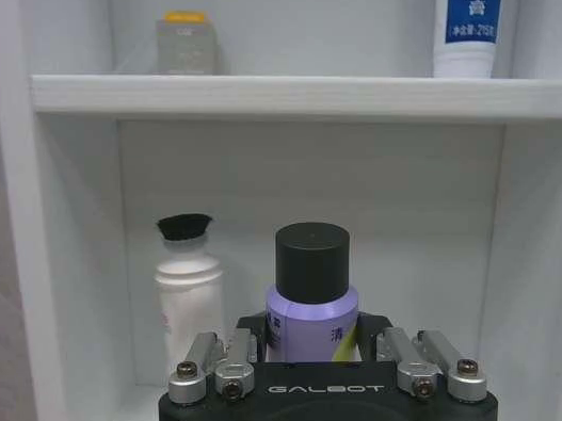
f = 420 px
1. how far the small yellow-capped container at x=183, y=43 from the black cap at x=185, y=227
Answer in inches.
4.4
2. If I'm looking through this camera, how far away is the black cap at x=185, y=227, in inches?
9.4
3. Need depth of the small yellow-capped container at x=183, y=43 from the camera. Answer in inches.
10.0
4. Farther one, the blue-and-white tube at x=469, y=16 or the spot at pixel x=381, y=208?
spot at pixel x=381, y=208
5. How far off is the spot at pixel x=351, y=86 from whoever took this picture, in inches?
7.7
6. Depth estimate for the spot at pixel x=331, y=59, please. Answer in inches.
10.6
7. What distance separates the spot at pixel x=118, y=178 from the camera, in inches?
11.6
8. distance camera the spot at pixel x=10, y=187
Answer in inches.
8.2
